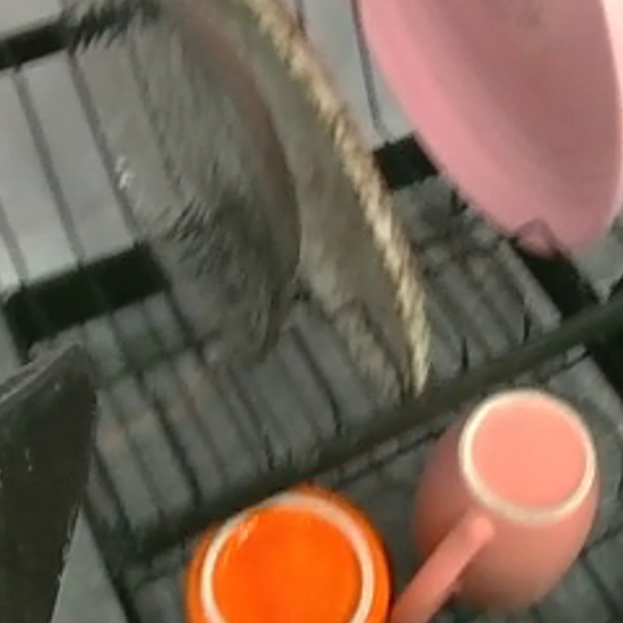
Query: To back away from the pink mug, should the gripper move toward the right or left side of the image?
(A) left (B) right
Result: (A) left
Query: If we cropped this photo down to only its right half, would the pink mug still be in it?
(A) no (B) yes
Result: (B) yes
